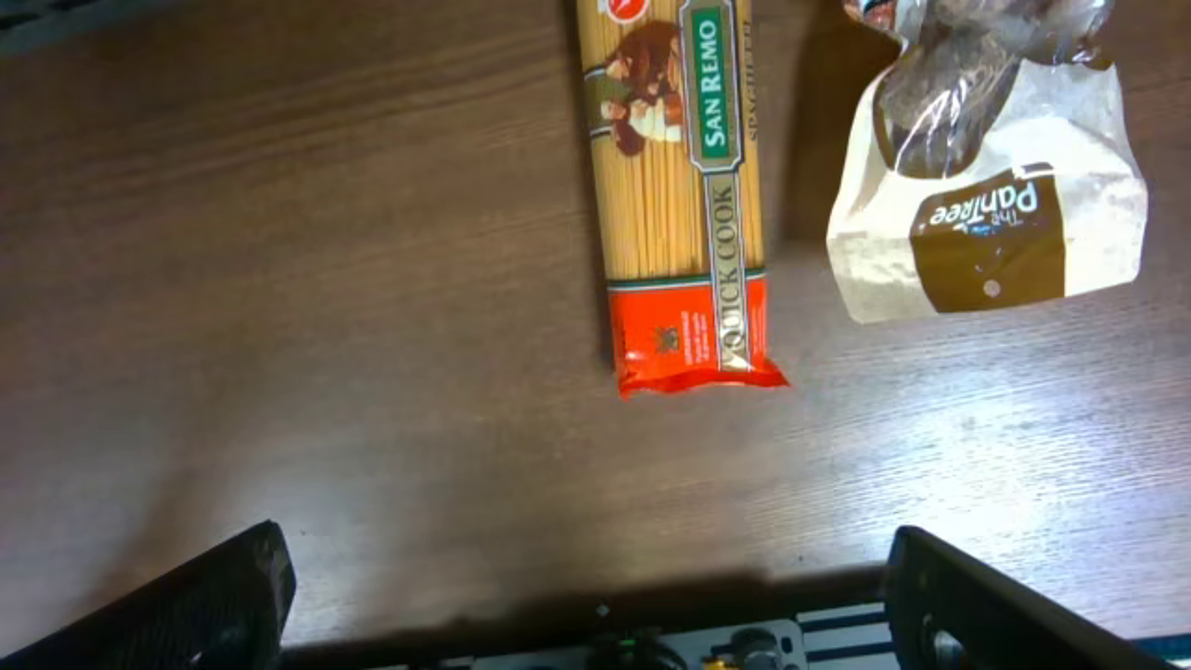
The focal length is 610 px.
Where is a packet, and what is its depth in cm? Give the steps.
Position in the image: (990, 211)
Endpoints: (845, 161), (1134, 161)
Size in the image = 1134 − 845 = 289 px
True size ≈ 13.5 cm
Depth = focal length × true size / size in the image = 610 × 13.5 / 289 = 28.5 cm
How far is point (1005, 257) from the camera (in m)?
0.290
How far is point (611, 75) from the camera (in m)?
0.289
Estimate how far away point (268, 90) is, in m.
0.341
